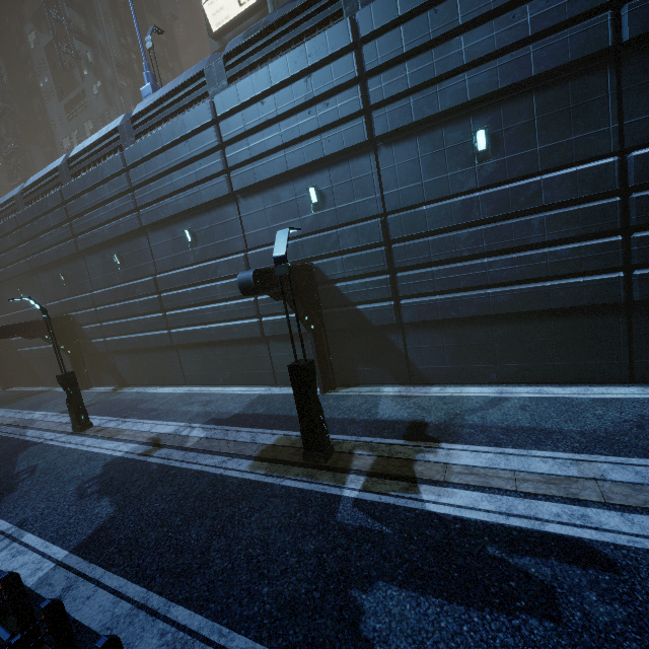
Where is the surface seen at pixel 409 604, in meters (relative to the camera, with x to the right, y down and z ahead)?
(1.12, 3.70, 4.28)

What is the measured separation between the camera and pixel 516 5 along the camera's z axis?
8180mm

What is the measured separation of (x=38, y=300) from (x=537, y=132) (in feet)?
96.6

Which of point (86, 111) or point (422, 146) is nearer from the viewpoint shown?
point (422, 146)

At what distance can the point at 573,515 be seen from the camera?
5.15 meters

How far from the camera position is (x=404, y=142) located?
33.0 feet

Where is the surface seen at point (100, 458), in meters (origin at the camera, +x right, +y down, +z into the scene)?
(-7.18, 4.31, 10.41)

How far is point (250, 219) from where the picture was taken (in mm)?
13219

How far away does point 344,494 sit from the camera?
663cm

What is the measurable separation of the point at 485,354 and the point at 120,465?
11704 mm

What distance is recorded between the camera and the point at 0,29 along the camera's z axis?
39188 millimetres

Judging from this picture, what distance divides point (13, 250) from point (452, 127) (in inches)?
1106

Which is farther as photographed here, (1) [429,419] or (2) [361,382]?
(2) [361,382]

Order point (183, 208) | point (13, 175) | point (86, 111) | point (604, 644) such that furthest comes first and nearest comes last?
1. point (13, 175)
2. point (86, 111)
3. point (183, 208)
4. point (604, 644)

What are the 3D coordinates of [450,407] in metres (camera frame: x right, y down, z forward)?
(3.69, 2.42, 9.48)

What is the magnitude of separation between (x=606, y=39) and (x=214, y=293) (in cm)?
1454

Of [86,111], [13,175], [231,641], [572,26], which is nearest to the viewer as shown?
[231,641]

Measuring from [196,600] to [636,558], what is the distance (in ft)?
20.4

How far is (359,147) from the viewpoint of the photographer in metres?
10.6

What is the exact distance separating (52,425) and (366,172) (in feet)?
56.8

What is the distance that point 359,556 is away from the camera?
16.9ft

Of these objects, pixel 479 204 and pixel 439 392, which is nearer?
pixel 479 204

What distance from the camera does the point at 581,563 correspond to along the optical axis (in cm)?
439
